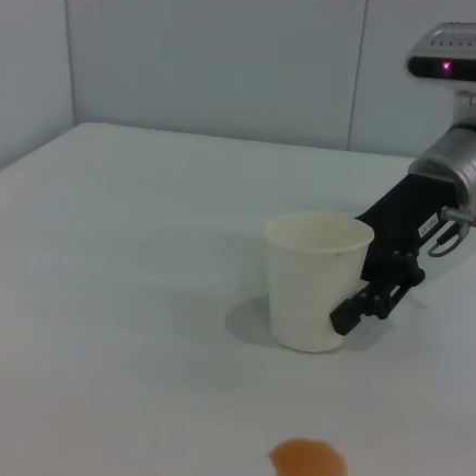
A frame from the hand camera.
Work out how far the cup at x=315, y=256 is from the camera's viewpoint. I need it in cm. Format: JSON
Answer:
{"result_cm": 41.5}
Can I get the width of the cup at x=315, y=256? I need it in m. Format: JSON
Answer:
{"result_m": 0.059}
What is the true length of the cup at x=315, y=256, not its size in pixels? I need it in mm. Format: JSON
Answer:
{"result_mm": 96}
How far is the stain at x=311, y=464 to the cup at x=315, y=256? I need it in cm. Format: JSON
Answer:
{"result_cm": 12.5}
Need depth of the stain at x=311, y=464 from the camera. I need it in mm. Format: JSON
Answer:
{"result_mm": 362}
